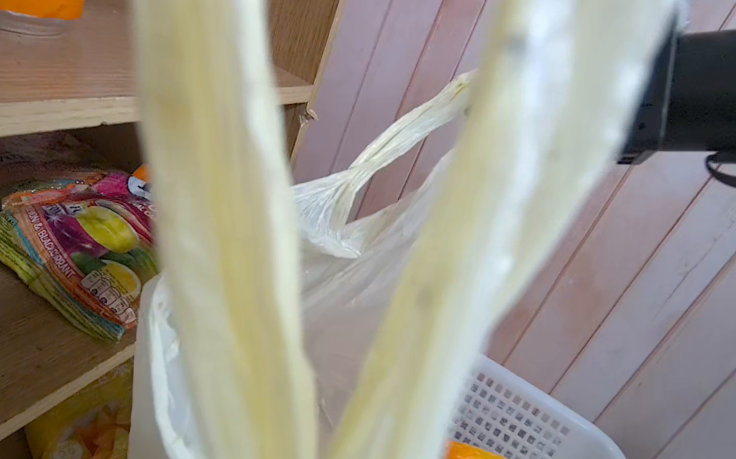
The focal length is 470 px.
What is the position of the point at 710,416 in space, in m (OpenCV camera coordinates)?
(0.431, 0.226, 0.679)

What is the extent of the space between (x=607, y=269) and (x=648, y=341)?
0.331 feet

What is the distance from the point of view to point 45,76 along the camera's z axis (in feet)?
0.563

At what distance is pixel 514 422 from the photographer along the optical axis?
1.798 ft

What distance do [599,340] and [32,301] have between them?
695 mm

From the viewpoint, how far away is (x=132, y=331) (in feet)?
0.913

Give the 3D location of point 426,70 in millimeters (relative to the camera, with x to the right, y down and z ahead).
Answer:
(79, -219, 730)

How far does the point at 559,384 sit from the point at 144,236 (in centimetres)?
64.6

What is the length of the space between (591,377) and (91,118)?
2.402 ft

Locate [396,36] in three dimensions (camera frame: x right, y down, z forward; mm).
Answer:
(36, -269, 736)

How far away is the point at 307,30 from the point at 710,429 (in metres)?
0.700

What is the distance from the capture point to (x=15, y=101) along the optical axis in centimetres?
14.5

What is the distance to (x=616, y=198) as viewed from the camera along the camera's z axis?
67.3cm

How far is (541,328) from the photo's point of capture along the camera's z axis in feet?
2.426

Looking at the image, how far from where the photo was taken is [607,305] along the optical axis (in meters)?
0.699

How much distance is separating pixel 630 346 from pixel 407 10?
0.537m

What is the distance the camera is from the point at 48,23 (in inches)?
7.99

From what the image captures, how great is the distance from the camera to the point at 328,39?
33.0 cm
